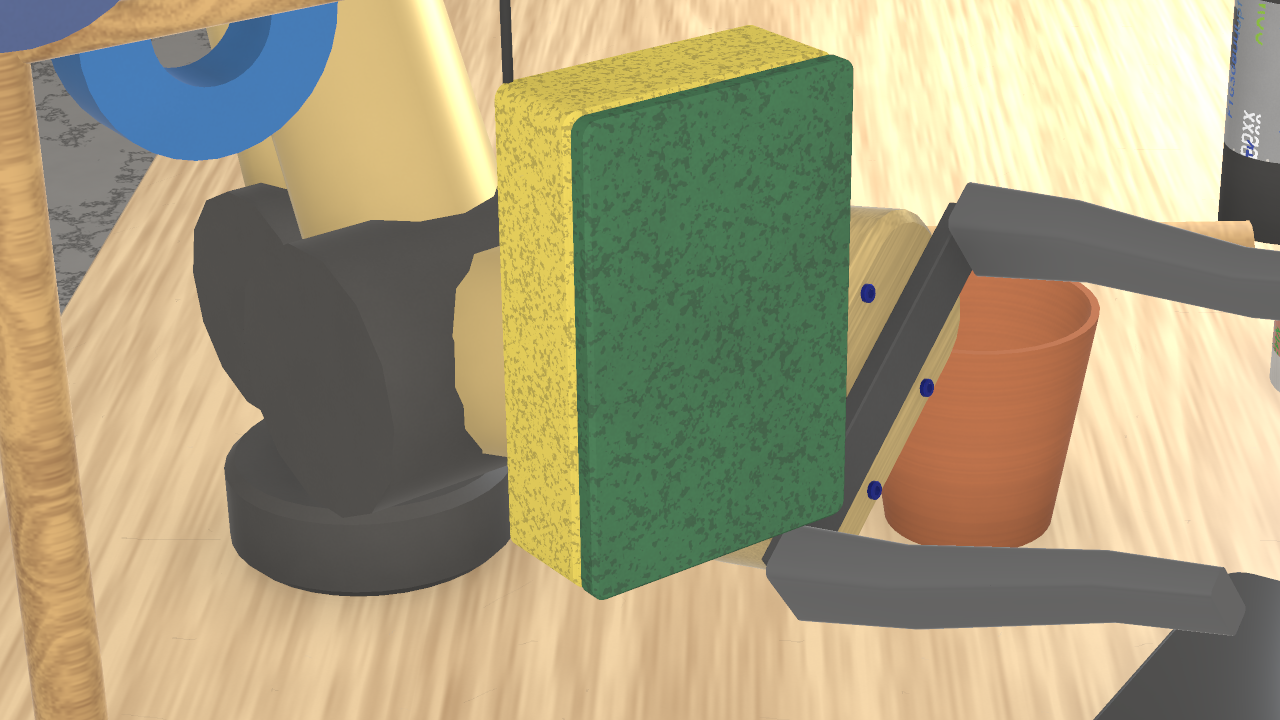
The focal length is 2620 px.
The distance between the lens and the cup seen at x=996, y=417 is 92.2 cm.
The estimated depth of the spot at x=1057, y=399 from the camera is 92.9 cm.
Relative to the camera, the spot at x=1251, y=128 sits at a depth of 120.6 cm.
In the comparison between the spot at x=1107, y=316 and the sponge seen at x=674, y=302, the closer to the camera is the sponge seen at x=674, y=302.
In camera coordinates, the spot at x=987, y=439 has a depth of 92.7 cm.
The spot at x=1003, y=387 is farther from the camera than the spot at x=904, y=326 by 23.9 cm.
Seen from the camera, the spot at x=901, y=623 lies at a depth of 63.1 cm.
